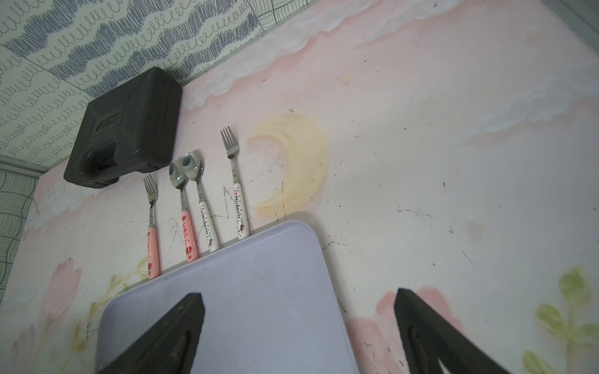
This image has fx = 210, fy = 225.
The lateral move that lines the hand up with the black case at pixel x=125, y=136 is 30.6 centimeters left.
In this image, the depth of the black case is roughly 37.2 centimeters.
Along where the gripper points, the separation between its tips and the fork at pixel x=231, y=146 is 28.5 centimeters.
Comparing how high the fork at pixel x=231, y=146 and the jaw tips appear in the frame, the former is higher.
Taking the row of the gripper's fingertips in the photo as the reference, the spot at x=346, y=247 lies above it.
